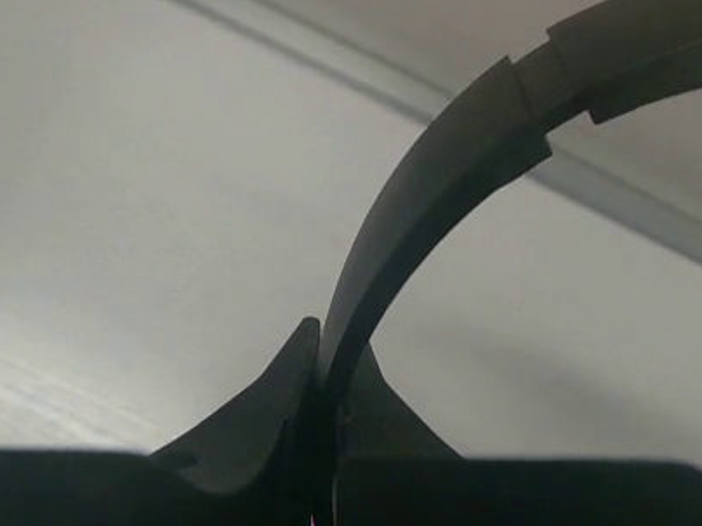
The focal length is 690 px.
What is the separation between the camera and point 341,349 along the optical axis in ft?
0.322

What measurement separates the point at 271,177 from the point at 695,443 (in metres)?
0.316

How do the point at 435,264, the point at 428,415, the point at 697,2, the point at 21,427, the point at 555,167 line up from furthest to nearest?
1. the point at 555,167
2. the point at 435,264
3. the point at 428,415
4. the point at 21,427
5. the point at 697,2

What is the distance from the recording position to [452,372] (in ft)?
1.360

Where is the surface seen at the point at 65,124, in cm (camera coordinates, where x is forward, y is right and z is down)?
(41.5, -17.4, -8.5)

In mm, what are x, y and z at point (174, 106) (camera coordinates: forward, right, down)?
(429, -111, -98)

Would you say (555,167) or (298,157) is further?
(555,167)

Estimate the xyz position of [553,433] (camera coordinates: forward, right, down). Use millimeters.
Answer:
(415, 123, 104)

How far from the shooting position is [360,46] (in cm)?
46.3

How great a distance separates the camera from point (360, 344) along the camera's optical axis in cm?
9.7

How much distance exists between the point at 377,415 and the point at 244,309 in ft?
1.046

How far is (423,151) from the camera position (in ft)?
0.304

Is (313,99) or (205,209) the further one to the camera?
(313,99)

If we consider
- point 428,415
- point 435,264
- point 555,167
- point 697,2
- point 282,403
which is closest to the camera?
point 697,2

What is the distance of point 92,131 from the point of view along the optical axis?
0.416 metres

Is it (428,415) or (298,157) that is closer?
(428,415)

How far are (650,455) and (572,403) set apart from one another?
5.9 cm

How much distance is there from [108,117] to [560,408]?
33.1 centimetres

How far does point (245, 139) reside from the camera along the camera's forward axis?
0.432m

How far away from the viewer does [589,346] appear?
43.4cm

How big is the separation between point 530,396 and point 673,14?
37.1cm

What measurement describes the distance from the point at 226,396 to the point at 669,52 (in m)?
0.349

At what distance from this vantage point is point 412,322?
419 mm
